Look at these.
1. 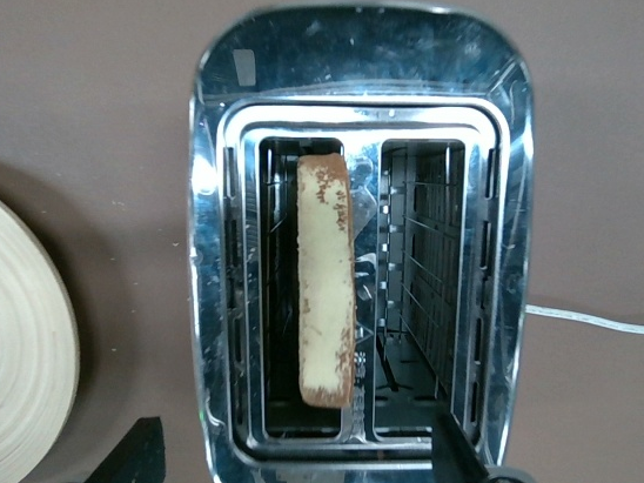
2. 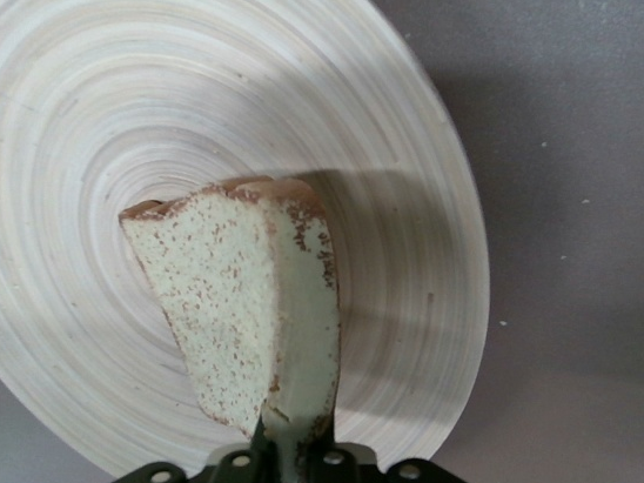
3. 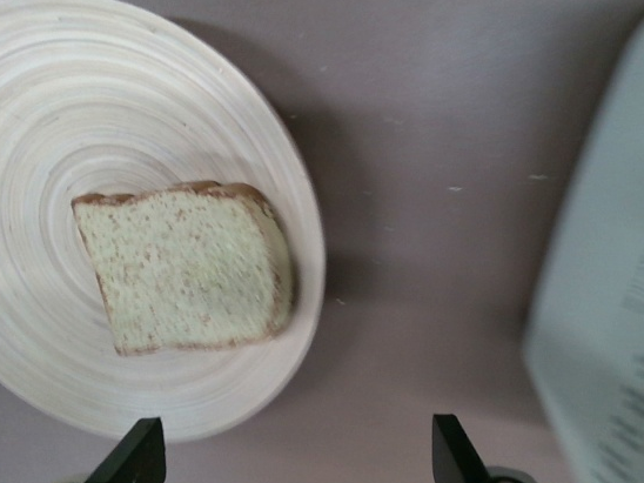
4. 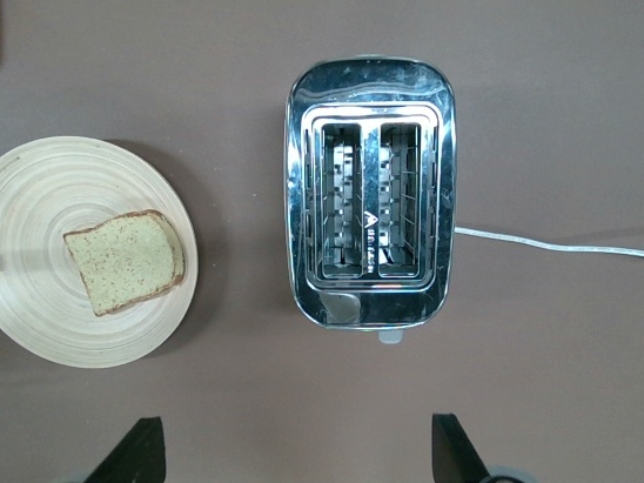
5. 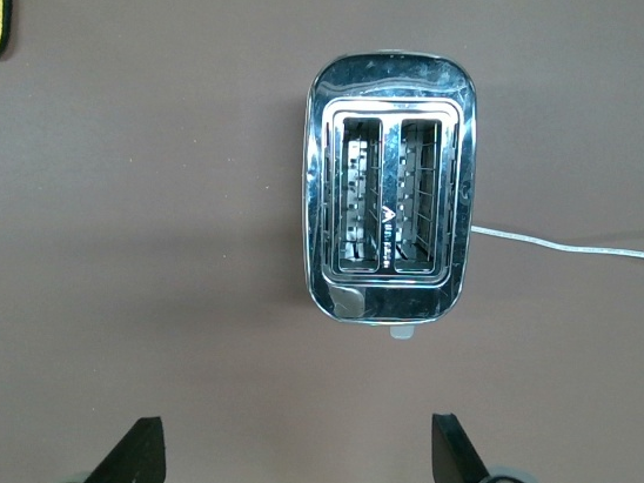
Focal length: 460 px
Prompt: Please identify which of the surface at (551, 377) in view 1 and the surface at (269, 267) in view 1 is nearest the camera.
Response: The surface at (269, 267) in view 1

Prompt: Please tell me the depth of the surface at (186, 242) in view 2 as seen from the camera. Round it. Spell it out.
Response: Seven inches

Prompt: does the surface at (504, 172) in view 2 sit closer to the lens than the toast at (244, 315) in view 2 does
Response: No

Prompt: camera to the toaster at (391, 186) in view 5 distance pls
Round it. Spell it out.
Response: Sixteen inches

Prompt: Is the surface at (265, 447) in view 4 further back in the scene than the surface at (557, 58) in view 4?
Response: Yes

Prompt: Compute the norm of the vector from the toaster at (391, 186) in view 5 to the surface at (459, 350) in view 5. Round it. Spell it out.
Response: Twelve inches

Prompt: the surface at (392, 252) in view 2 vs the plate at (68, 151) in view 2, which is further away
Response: The plate at (68, 151) in view 2

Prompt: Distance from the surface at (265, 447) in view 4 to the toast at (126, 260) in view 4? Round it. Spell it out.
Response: Thirteen inches

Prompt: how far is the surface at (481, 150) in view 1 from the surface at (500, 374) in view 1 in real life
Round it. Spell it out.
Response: Four inches

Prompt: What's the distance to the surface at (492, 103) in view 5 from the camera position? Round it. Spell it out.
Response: Twenty-two inches

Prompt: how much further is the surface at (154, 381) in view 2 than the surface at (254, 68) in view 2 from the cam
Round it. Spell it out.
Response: Four inches

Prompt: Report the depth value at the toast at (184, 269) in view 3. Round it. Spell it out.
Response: Twelve inches

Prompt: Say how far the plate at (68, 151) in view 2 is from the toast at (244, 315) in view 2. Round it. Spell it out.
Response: Six inches

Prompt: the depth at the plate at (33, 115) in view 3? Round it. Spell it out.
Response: Twelve inches

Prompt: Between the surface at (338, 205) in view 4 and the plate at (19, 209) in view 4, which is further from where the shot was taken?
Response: The plate at (19, 209) in view 4

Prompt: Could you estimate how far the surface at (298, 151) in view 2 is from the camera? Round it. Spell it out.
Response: Seven inches

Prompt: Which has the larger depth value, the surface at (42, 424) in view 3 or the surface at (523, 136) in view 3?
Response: The surface at (42, 424) in view 3

